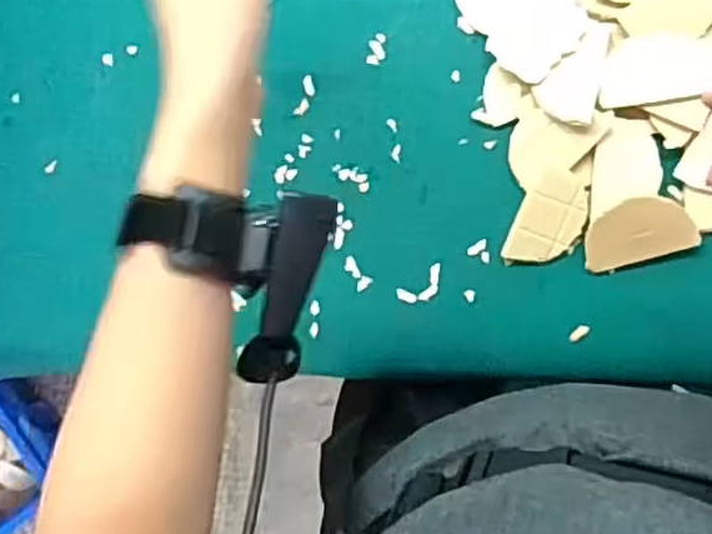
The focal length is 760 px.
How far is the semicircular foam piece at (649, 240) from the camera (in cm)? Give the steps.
Edge pixels: (584, 256), (696, 228)
Physical span ≈ 7.5 cm
Span in pixels = √((696 - 584)² + (256 - 228)²) = 115 px
Depth = focal length · physical span / span in pixels = 760 · 7.5 / 115 = 49.6 cm
